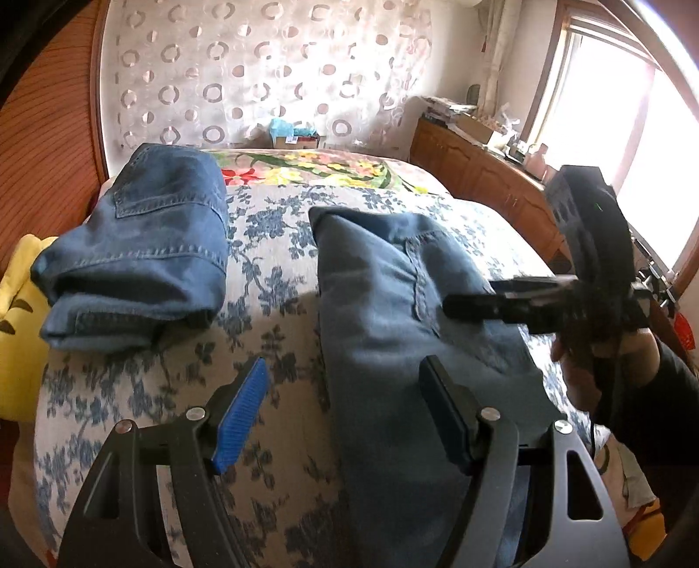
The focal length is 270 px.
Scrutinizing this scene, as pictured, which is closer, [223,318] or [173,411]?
[173,411]

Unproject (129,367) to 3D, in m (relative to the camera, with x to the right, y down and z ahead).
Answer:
(-0.162, 0.055, 0.151)

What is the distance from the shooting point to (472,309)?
0.158 metres

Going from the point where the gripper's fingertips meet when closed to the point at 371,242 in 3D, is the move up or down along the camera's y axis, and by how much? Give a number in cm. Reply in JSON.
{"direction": "up", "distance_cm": 6.9}

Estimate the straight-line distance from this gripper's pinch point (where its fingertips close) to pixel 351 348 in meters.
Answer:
0.009

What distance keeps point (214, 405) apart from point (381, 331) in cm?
9.0

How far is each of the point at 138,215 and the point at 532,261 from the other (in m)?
0.565

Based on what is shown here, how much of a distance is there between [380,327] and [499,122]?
7.121 ft

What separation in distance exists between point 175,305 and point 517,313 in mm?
211

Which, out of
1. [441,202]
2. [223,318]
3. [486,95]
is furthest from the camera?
[486,95]

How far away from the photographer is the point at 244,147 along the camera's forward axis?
5.519 feet

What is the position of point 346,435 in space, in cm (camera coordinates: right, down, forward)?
(0.1, 6.7, 11.5)

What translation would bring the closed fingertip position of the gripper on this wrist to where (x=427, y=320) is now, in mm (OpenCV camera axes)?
(50, -19, 24)

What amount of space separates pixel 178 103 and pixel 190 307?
1977 mm

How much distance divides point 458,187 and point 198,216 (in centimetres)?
189.4

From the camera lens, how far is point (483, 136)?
1413 millimetres

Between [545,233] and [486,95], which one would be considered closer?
[545,233]

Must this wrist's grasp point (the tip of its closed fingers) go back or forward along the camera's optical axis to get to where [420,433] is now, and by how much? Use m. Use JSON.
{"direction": "back", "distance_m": 0.023}

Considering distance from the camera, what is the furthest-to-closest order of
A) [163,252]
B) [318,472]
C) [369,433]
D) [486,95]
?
[486,95]
[163,252]
[318,472]
[369,433]

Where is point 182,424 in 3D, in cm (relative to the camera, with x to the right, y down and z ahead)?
(-4.8, 3.9, 6.3)

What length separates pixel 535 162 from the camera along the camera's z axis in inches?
49.60

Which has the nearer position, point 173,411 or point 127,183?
point 173,411

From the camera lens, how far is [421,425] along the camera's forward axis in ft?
0.359

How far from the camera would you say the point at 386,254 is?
0.176 metres

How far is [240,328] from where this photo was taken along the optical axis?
0.658ft

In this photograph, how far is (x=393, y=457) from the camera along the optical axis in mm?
104

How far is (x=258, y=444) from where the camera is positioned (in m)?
0.145
